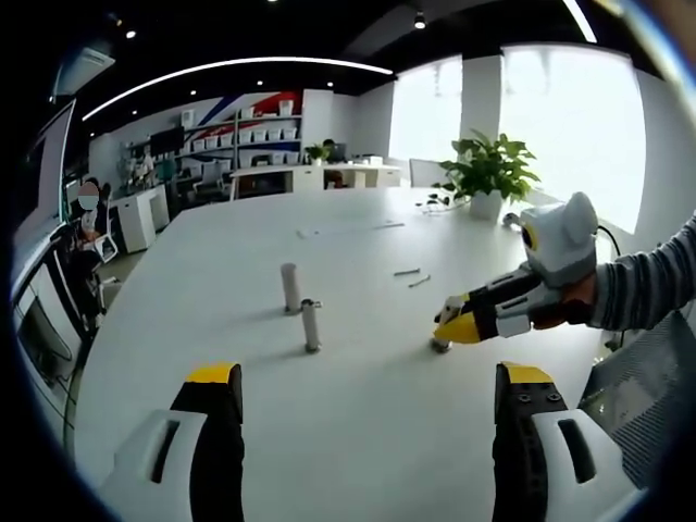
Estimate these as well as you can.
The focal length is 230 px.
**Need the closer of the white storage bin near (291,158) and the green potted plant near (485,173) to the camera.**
green potted plant

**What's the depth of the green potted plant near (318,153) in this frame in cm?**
296

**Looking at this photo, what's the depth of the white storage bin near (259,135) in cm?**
390

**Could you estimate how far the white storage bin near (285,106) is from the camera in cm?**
392

